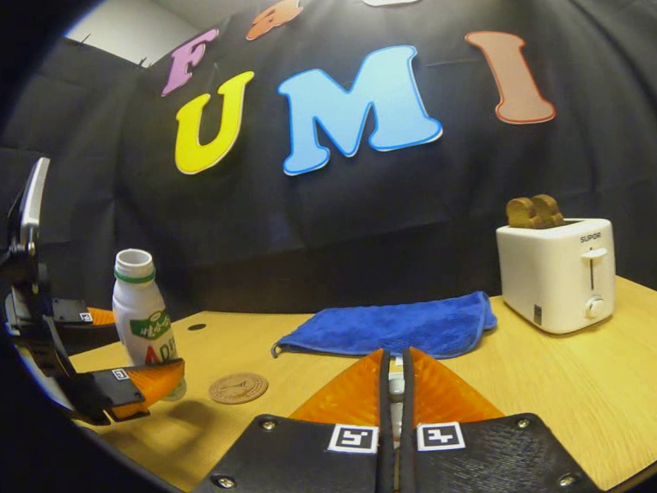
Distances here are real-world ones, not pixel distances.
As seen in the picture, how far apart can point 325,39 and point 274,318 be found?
81.5 centimetres

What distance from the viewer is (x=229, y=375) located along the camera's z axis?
349mm

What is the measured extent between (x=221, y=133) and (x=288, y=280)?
45.9 centimetres

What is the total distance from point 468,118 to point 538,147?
0.556 feet

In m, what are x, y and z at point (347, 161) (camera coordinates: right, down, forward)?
(0.034, -0.196, 0.534)

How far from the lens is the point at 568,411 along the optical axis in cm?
11.6

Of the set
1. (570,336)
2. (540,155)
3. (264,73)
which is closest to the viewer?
(570,336)

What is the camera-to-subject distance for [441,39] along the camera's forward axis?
44.1 cm

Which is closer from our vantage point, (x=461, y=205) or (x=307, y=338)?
(x=307, y=338)

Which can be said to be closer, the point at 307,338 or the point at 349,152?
the point at 307,338

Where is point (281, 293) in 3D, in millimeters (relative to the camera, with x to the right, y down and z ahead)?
(-116, 127, 643)

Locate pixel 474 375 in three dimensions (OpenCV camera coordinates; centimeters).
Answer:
(15.1, 16.6, 23.8)

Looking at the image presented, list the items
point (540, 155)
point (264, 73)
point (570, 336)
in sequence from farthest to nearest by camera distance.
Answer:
1. point (264, 73)
2. point (540, 155)
3. point (570, 336)

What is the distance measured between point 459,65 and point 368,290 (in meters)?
0.620

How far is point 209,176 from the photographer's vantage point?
65.5 cm

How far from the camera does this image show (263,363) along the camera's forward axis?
38.6 centimetres

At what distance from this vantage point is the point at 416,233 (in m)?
0.511

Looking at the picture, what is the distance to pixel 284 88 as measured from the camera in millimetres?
558

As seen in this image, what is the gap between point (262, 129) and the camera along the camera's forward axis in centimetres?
58.7

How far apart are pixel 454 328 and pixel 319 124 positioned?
1.696 feet

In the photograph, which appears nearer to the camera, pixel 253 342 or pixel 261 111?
pixel 253 342

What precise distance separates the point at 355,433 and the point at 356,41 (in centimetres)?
78.2

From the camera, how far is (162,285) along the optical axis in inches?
27.80
